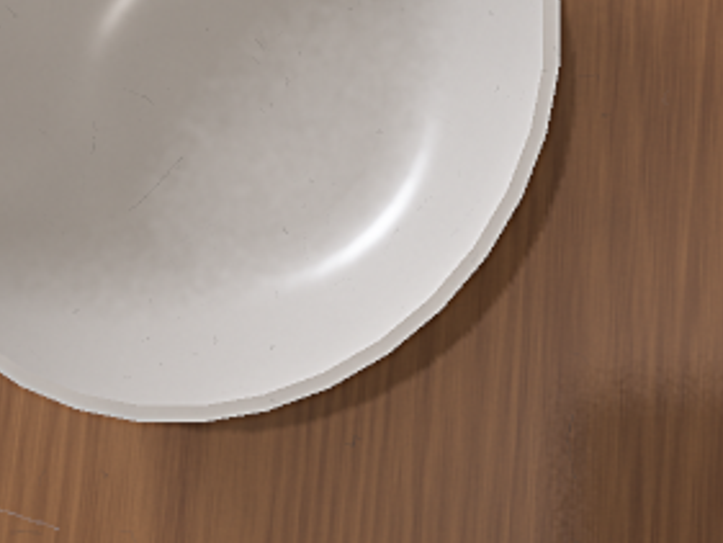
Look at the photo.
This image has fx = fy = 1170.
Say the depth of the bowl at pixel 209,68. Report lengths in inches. It's roughly 10.5 in from the lens.
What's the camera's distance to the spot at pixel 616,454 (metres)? The camera is 0.231 m from the spot at pixel 616,454.
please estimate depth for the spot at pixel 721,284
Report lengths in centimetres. The camera is 23.1 cm from the spot at pixel 721,284.
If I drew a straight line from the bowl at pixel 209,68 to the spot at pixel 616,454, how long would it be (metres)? Around 0.123 m, point to point.
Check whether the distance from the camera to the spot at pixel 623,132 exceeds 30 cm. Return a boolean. False
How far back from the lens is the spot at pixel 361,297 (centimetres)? It's 23.6 cm away.
